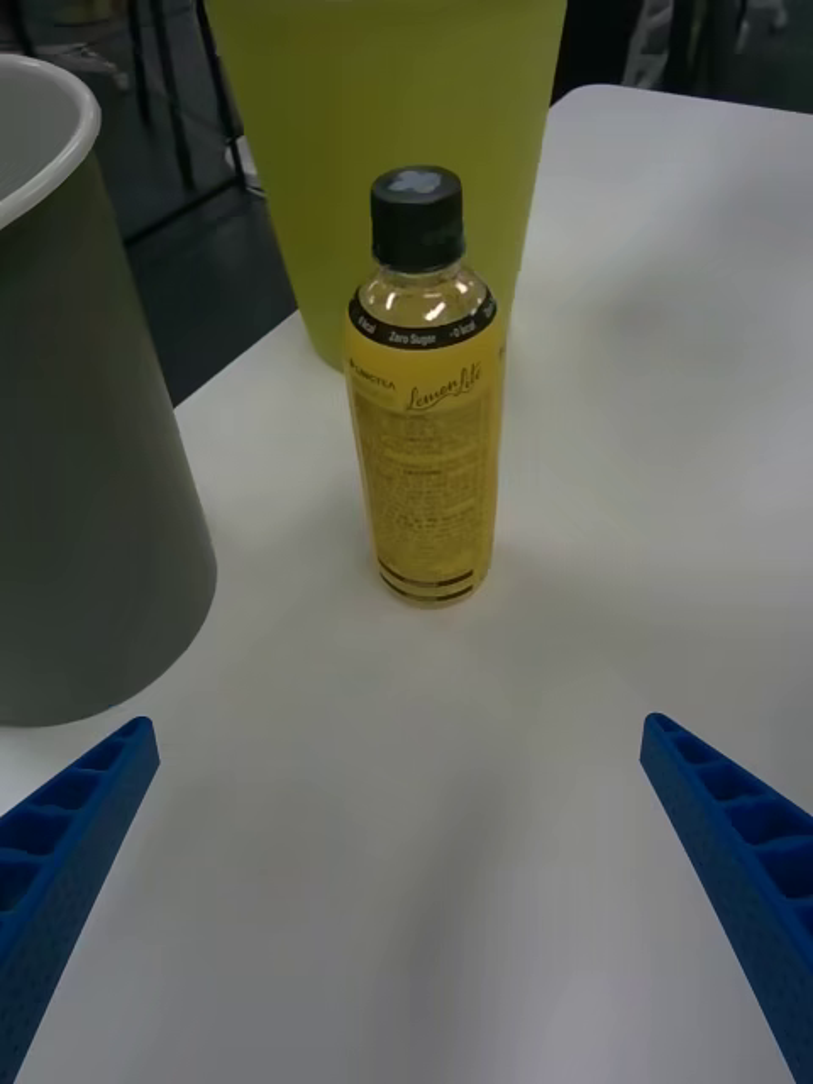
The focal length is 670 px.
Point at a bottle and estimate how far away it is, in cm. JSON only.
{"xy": [424, 356], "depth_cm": 23.0}
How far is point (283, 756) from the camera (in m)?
0.306
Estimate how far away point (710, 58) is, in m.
1.027
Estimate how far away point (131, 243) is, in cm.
206.5
